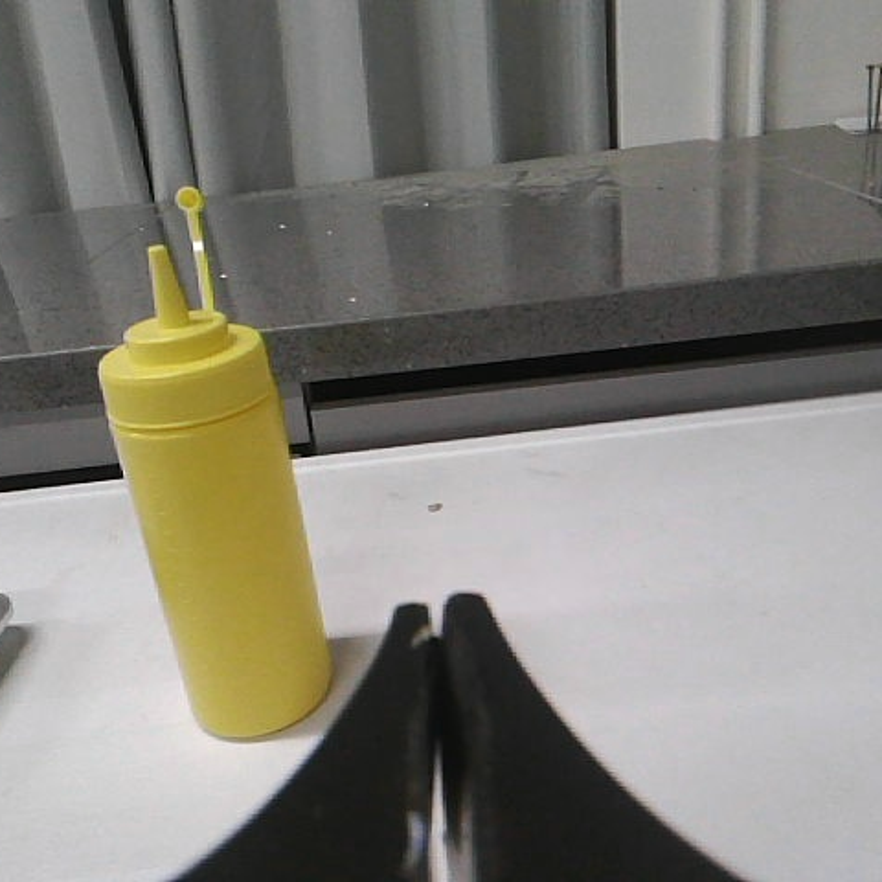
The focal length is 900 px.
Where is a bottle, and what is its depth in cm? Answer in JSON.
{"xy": [192, 399], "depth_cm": 31.3}
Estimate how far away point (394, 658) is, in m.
0.095
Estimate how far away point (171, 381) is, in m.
0.310
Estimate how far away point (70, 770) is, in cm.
37.3
